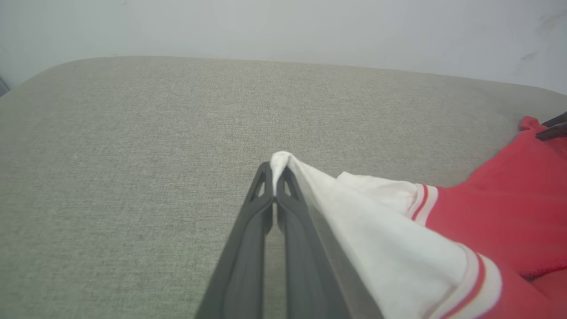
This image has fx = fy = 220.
**Question:** What's the distance from my viewpoint to point (80, 143)?
**Answer:** 19.8 cm

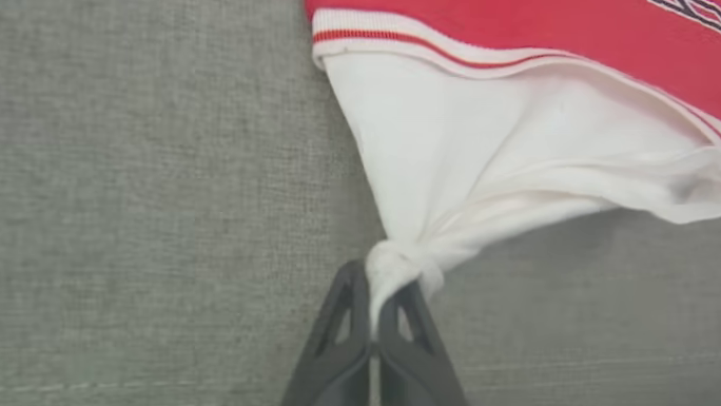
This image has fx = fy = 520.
**Question:** What's the distance from my viewpoint to point (1, 267)?
**Answer:** 13.0 cm

